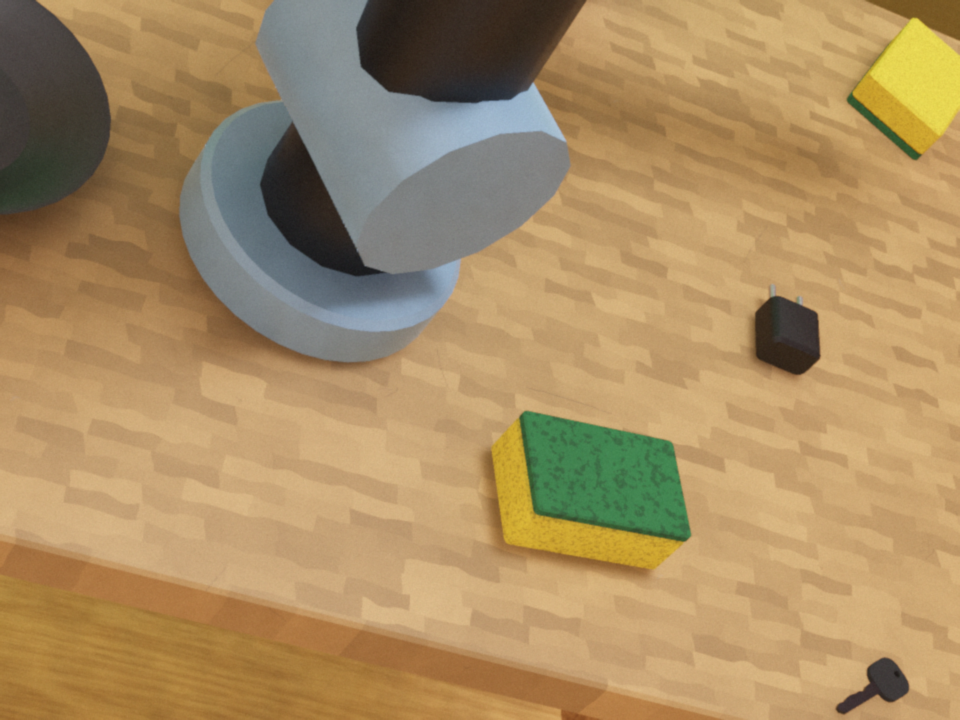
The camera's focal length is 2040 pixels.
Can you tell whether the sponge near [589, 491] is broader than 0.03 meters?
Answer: Yes
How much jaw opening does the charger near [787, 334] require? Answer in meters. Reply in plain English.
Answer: Around 0.040 meters across.
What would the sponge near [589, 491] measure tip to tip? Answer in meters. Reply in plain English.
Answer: Around 0.096 meters, longest side.
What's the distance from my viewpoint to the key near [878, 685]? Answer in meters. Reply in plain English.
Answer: Depth: 1.058 meters.
